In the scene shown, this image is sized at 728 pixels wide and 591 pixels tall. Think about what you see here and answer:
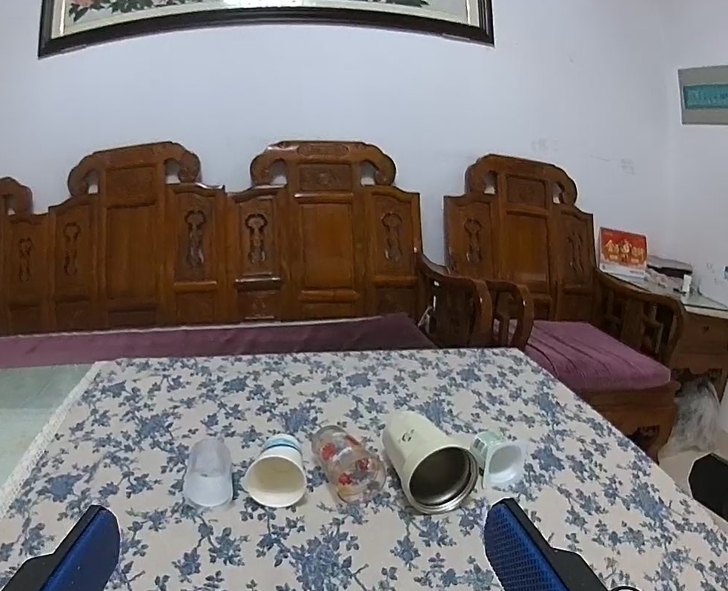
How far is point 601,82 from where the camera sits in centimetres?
178.1

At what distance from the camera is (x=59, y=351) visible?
1.239 metres

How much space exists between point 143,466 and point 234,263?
1.113 metres

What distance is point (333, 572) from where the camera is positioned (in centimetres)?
39.4

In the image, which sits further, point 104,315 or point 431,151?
point 431,151

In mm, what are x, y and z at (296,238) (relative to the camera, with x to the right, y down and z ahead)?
(-236, -210, 1626)

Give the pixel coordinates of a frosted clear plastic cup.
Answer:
(210, 473)

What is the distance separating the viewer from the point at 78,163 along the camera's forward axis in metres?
1.468

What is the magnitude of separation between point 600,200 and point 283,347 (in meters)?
1.539

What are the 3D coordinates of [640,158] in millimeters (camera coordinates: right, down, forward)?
(1358, -726, 1871)

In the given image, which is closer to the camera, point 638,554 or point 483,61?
point 638,554

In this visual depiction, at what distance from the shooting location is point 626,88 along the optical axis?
1808 mm

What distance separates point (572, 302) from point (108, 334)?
183.0 cm

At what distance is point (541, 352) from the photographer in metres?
1.293

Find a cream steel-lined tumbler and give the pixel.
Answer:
[428, 473]

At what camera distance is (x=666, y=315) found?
139.5 centimetres

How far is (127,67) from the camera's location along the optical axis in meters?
1.434

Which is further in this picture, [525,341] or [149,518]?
[525,341]

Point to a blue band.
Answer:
(282,442)

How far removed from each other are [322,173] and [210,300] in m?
0.616
